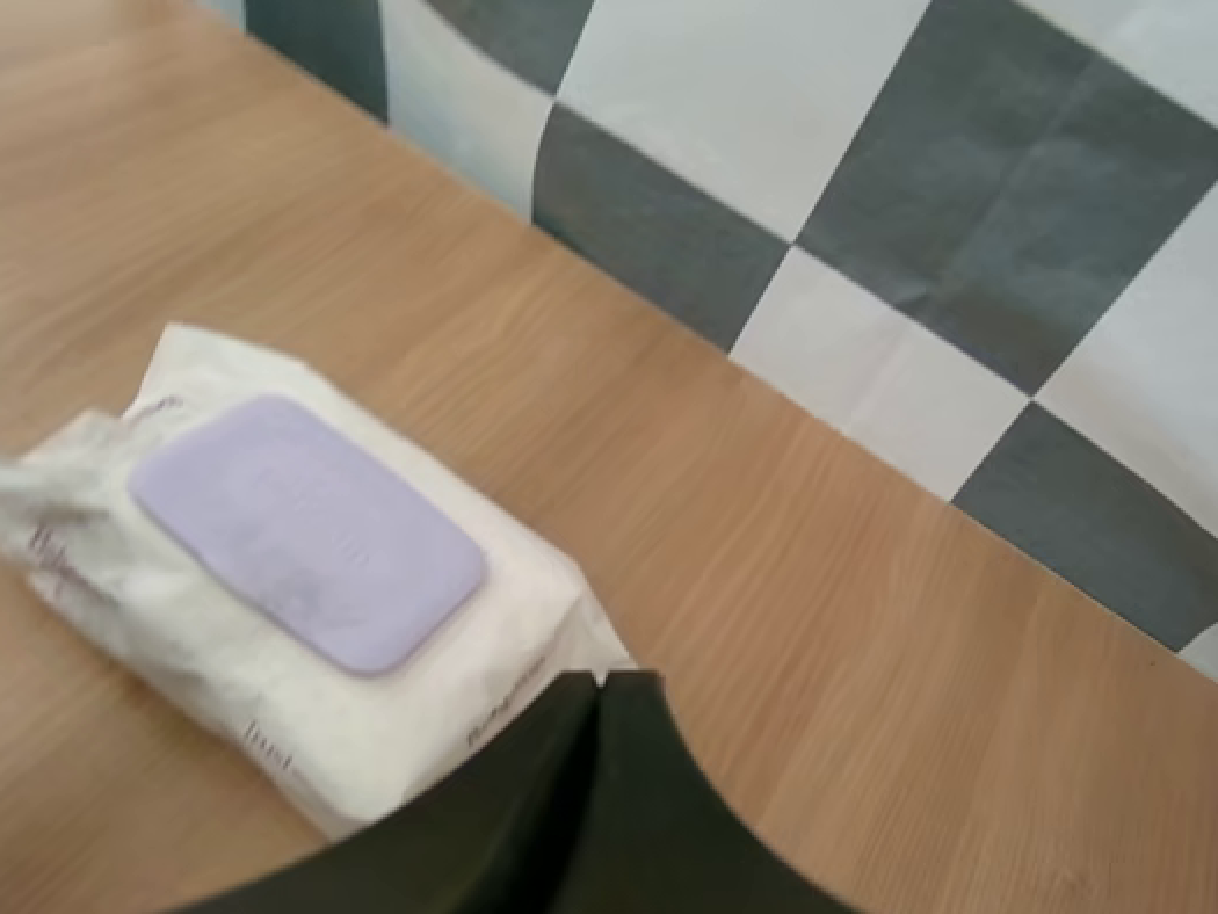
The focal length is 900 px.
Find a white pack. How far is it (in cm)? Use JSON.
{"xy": [344, 743], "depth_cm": 27.3}
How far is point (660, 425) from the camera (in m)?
0.486
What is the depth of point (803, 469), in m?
0.501
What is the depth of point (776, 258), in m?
0.502
